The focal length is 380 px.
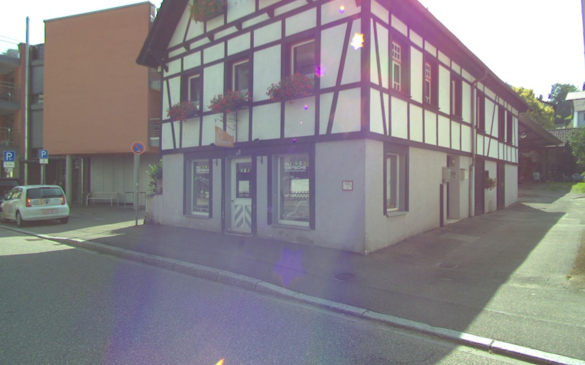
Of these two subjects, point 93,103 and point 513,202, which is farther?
point 93,103

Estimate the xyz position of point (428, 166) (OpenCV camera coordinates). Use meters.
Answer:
(3.59, -0.42, 10.35)

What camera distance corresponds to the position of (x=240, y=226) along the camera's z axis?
34.2ft

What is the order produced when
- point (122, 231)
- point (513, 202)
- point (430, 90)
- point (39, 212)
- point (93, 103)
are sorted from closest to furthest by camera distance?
point (430, 90) < point (122, 231) < point (39, 212) < point (513, 202) < point (93, 103)

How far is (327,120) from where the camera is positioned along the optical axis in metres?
8.21

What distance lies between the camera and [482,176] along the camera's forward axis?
48.5ft

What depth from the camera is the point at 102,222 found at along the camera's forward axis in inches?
590

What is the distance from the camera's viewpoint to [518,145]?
19.9m

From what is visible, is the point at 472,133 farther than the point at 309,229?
Yes

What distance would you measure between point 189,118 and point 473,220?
9.48 metres

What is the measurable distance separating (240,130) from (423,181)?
4928 millimetres

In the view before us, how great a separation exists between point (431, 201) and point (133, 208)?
56.8ft

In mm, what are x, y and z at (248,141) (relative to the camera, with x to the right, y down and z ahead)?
(-1140, -1032, 9833)

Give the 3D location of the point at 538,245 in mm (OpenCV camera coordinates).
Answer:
(5388, 1339, 8703)

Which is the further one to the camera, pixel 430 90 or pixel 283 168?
pixel 430 90

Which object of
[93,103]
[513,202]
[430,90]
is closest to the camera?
[430,90]

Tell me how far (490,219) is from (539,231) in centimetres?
254

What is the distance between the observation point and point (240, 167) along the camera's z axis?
36.4 feet

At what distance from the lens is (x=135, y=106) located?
19.5m

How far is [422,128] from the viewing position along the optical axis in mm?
9928

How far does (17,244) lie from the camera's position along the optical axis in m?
9.84

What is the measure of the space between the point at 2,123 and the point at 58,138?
33.0 ft

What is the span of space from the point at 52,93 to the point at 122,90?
4.95m
